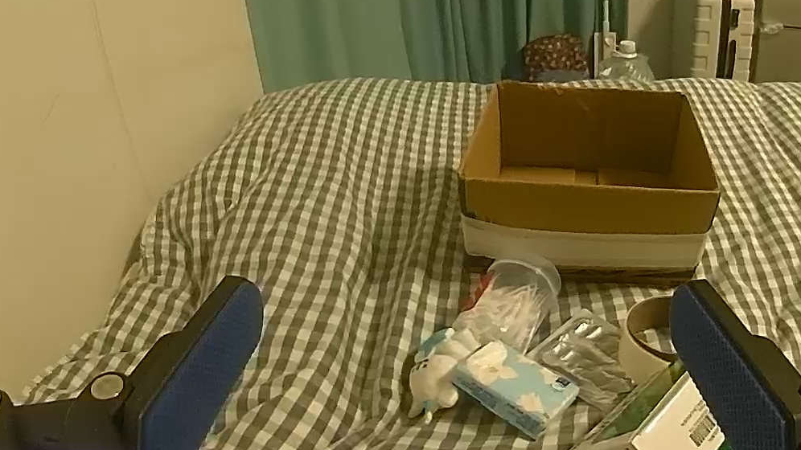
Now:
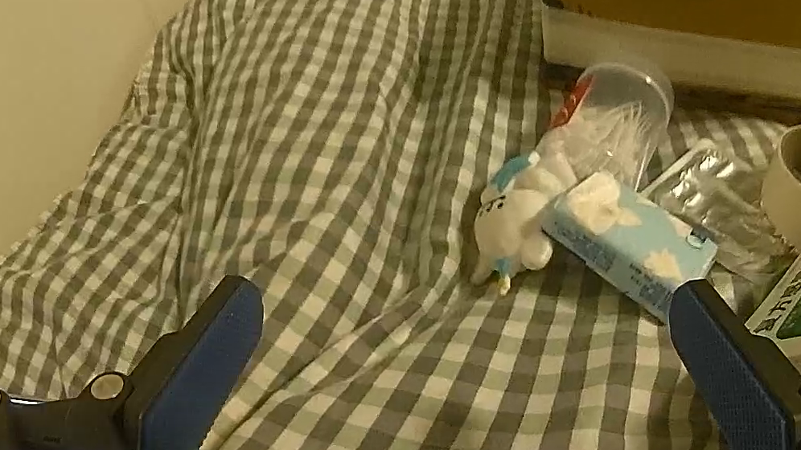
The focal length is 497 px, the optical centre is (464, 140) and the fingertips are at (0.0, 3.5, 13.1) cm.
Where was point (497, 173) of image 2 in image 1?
[426, 341]
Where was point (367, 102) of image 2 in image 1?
[334, 287]
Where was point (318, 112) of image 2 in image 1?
[298, 294]
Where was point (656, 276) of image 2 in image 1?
[525, 410]
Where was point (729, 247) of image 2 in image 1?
[588, 388]
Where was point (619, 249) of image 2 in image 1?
[500, 394]
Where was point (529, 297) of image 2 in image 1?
[445, 425]
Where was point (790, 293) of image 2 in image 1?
[612, 416]
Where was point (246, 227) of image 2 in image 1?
[250, 375]
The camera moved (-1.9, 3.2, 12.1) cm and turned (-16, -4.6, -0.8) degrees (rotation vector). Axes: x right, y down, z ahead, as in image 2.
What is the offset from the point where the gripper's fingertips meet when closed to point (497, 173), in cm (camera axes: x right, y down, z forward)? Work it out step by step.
In image 1: (426, 341)
Lens distortion: too large to triangulate
Depth ≈ 26.6 cm
Right of the camera = (x − centre x) × depth ÷ focal length = (497 − 464) × 26.6 ÷ 497 = 1.8 cm
Down from the camera = (y − centre y) × depth ÷ focal length = (173 − 140) × 26.6 ÷ 497 = 1.8 cm
Offset = (right, down, depth) − fingertips = (1.8, 1.8, 26.6) − (0.0, 3.5, 13.1) = (1.8, -1.7, 13.5) cm
Between the fingers? no
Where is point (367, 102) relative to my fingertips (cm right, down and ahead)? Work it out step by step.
In image 1: (334, 287)
Lens distortion: too large to triangulate
Depth ≈ 30.7 cm
Right of the camera = (x − centre x) × depth ÷ focal length = (367 − 464) × 30.7 ÷ 497 = -6.0 cm
Down from the camera = (y − centre y) × depth ÷ focal length = (102 − 140) × 30.7 ÷ 497 = -2.3 cm
Offset = (right, down, depth) − fingertips = (-6.0, -2.3, 30.7) − (0.0, 3.5, 13.1) = (-6.0, -5.8, 17.6) cm
Between the fingers? no
